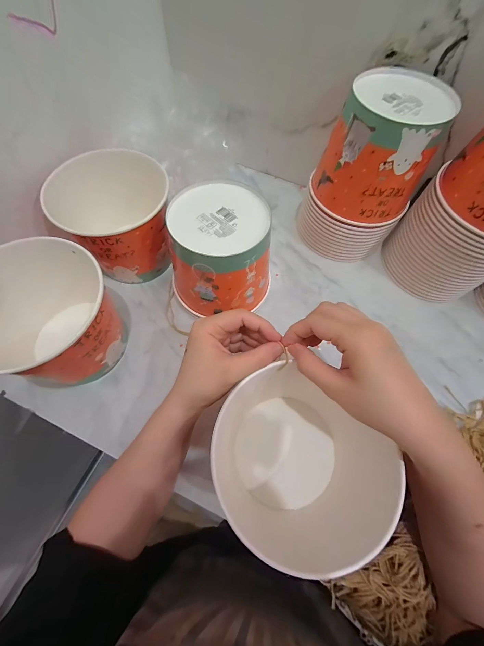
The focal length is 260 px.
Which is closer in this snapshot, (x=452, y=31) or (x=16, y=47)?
(x=16, y=47)

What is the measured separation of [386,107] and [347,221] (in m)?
0.139

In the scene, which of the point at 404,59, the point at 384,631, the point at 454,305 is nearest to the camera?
the point at 384,631

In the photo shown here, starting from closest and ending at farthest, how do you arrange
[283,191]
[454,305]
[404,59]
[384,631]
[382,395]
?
[382,395], [384,631], [404,59], [454,305], [283,191]

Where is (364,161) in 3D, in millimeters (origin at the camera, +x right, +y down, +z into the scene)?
(159, -210, 342)

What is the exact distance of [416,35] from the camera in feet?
1.105

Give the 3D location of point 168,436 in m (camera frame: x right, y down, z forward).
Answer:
(-0.073, 0.114, 0.263)

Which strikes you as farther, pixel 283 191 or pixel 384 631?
pixel 283 191

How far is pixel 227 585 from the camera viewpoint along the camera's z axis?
363 mm

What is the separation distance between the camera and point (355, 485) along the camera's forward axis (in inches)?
12.45

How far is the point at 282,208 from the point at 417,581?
0.559 m

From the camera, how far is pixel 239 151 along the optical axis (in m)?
0.540

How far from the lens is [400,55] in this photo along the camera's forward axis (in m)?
0.355

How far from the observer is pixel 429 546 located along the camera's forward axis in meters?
0.253

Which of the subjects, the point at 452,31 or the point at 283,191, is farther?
the point at 283,191

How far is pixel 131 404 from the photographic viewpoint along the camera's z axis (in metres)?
0.370

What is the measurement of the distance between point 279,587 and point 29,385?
0.449 meters

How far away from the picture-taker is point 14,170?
335 millimetres

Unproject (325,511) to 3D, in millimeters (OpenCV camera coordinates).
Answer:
(100, 226, 316)

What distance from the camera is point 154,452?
10.45 inches

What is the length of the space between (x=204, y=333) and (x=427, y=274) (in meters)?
0.384

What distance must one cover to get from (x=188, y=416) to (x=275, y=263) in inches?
12.39

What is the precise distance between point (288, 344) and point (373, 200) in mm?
272
